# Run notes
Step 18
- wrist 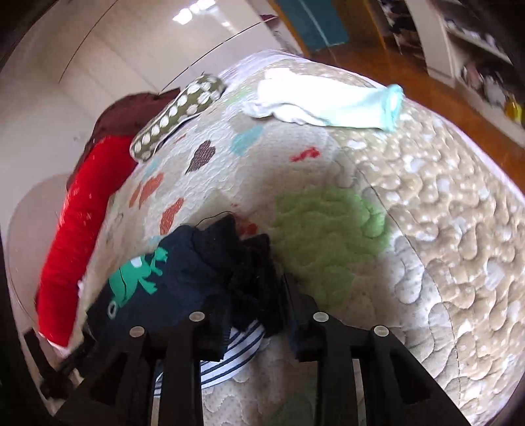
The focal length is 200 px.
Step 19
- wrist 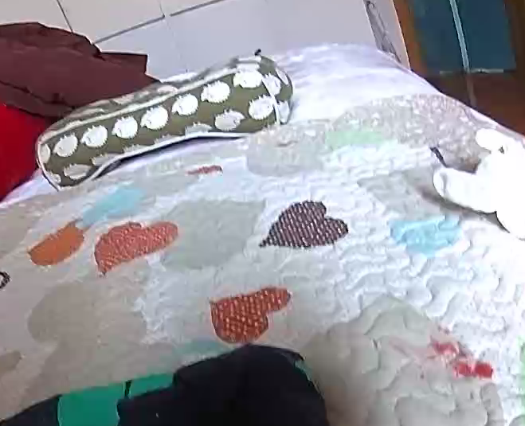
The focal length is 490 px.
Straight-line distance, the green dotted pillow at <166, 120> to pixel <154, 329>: 442 mm.
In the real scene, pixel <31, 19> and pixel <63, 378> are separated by 2195 mm, point to point.
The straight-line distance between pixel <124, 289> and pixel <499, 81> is 2993 mm.
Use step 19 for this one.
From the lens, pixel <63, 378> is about 298 mm away.
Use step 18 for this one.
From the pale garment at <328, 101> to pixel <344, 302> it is 152 mm.
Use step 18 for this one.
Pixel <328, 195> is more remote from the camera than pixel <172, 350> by 79 mm.
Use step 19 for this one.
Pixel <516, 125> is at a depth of 2043 mm.
